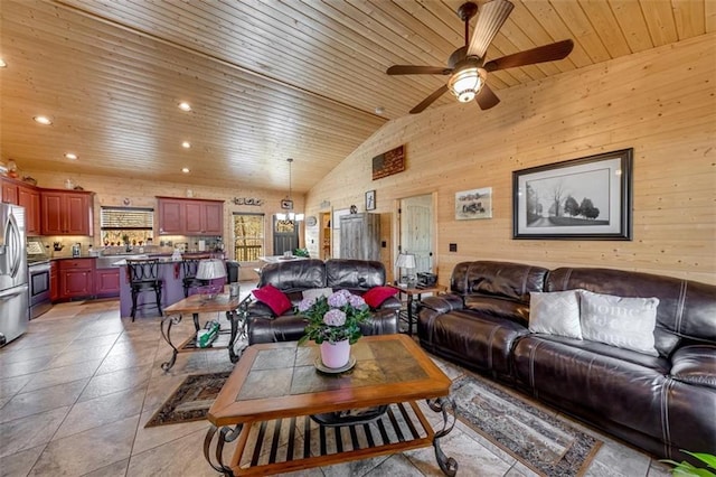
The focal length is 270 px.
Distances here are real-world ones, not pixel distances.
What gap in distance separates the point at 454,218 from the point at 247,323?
10.7 ft

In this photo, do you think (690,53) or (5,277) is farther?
(5,277)

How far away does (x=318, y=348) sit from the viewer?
209cm

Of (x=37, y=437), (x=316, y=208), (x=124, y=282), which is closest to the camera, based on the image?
(x=37, y=437)

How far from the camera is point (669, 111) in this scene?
240 cm

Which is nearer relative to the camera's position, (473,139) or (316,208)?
(473,139)

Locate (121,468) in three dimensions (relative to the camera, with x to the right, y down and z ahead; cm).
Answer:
(-140, 136, 159)

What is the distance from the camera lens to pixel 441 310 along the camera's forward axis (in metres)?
3.04

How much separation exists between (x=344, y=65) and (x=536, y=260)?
3382 mm

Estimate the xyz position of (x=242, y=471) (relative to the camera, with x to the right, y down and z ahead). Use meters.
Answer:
(-0.61, 1.23, 1.42)

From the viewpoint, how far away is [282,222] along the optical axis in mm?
8875

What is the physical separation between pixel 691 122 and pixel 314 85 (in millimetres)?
3977

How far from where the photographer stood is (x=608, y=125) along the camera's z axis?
8.99ft

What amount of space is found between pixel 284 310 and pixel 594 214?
11.5ft

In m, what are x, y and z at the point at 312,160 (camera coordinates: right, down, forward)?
(-1.12, -1.91, 6.61)

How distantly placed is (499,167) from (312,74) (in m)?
2.79

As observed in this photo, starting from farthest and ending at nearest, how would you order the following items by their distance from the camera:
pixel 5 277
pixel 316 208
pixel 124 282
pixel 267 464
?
pixel 316 208, pixel 124 282, pixel 5 277, pixel 267 464

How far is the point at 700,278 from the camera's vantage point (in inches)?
90.8

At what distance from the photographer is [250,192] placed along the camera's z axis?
827 cm

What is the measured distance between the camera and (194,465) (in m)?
1.62

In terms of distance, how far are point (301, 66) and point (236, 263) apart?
5.60 m

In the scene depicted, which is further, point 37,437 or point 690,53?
point 690,53

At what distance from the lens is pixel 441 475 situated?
1.56 metres
